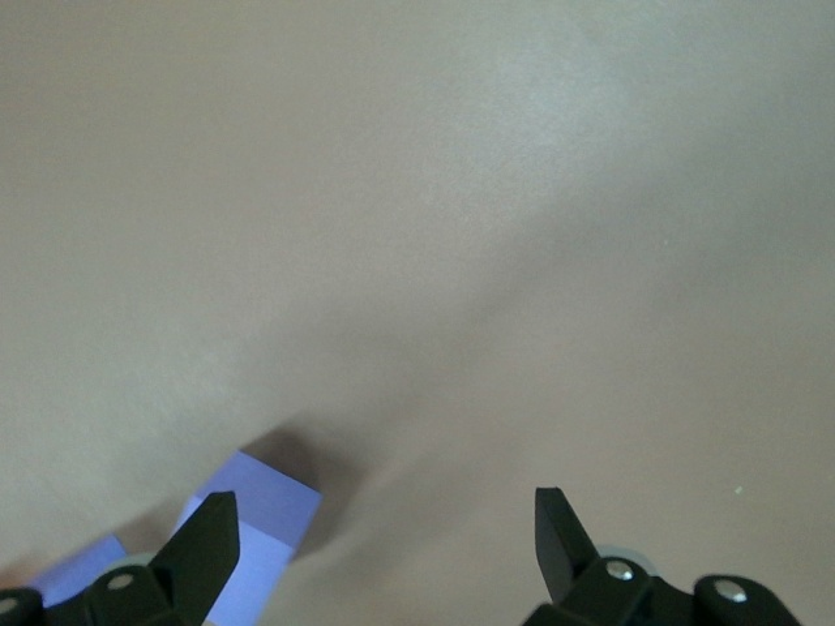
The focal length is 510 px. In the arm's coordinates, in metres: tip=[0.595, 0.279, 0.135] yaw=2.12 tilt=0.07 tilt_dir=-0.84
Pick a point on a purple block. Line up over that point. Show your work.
Purple block: at (65, 579)
Where the gripper would land: (415, 385)
Offset right in the picture: about -0.200 m
Offset up in the picture: about -0.105 m
Picture right, in the arm's axes = (cos(yaw), sin(yaw)) = (cos(2.12), sin(2.12)) = (-0.522, 0.853)
Picture up, in the arm's axes = (-sin(yaw), cos(yaw)) = (-0.853, -0.522)
Move = offset right * picture right + offset up * picture up = -0.200 * (-0.522, 0.853) + (-0.105) * (-0.853, -0.522) = (0.194, -0.116) m
Target = tip + move = (0.595, 0.279) + (0.194, -0.116) = (0.789, 0.163) m
Distance to move = sqrt(0.194^2 + (-0.116)^2) = 0.226 m
Already lined up (within 0.02 m)? 0.226 >= 0.02, so no
